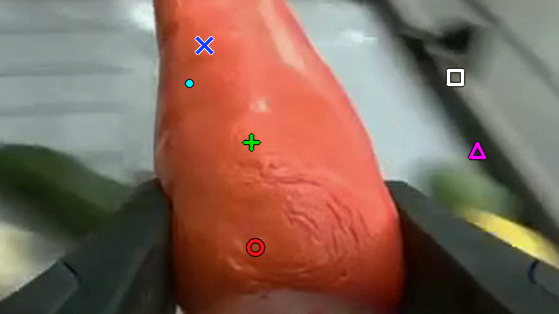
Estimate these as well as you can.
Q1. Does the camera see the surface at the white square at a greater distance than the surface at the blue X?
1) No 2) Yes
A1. 2

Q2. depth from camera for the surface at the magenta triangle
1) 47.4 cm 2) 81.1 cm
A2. 1

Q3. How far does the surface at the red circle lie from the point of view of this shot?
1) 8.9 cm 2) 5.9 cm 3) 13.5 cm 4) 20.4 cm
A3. 1

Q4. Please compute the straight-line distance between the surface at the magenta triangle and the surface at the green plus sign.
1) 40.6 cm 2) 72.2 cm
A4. 1

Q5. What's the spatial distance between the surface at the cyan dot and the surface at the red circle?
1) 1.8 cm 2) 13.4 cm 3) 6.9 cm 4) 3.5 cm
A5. 4

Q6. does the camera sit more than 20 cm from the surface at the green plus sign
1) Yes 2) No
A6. 2

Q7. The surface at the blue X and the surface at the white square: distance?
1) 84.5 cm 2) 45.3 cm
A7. 2

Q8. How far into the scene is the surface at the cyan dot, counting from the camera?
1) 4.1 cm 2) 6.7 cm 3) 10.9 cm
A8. 3

